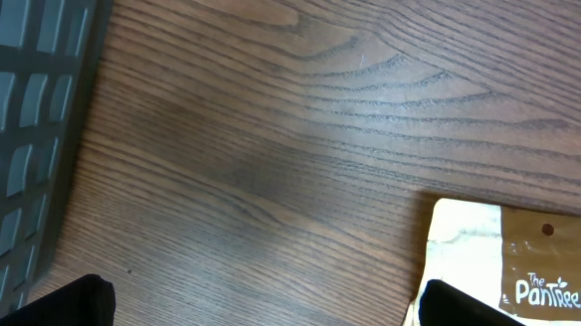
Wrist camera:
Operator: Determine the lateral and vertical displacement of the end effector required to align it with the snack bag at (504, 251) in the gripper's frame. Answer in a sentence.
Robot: To line the gripper up with the snack bag at (504, 251) in its own frame, it should move 0.149 metres right and 0.054 metres down.
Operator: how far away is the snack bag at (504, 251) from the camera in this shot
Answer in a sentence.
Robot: The snack bag lies at roughly 0.197 metres from the camera.
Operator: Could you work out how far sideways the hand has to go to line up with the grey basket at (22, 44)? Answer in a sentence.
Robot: The arm's lateral step to align the jaws with the grey basket is 0.098 metres left.
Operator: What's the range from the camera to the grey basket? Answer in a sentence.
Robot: The distance from the camera to the grey basket is 0.131 metres.
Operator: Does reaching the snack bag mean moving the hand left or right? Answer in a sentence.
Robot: Horizontally, the snack bag is offset from the gripper to the right.
